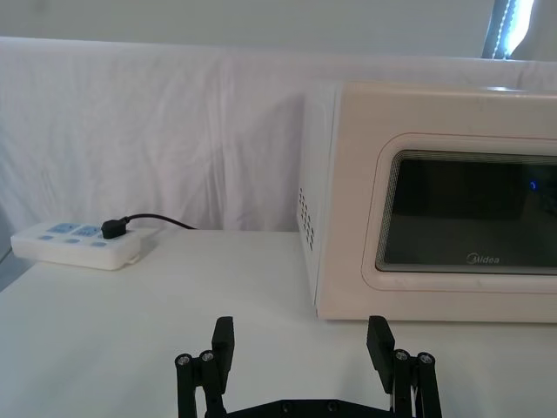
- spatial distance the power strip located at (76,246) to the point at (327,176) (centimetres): 36.3
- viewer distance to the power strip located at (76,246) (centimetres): 46.7
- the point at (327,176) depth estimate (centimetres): 32.3
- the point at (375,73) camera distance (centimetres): 59.3
